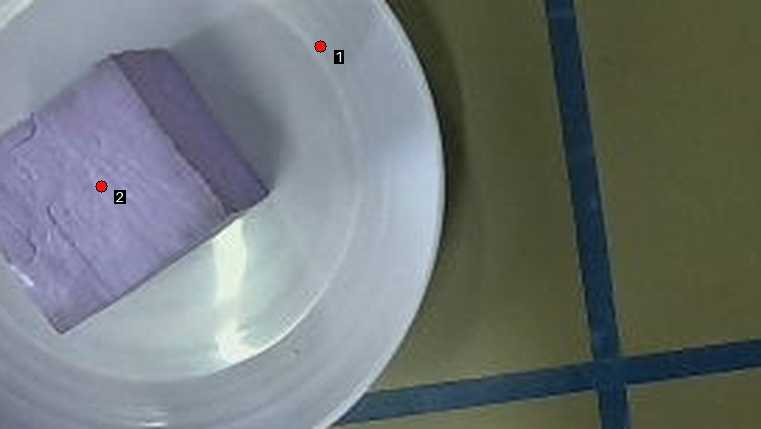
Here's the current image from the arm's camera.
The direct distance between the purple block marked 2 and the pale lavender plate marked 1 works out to 8.3 cm.
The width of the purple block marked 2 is 7.8 cm.
